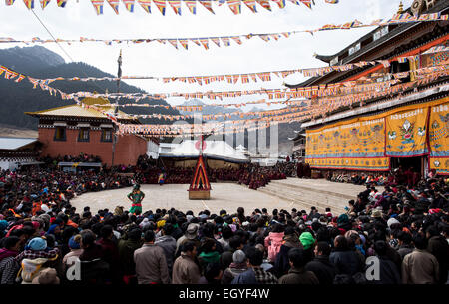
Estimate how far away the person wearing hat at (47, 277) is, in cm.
261.9
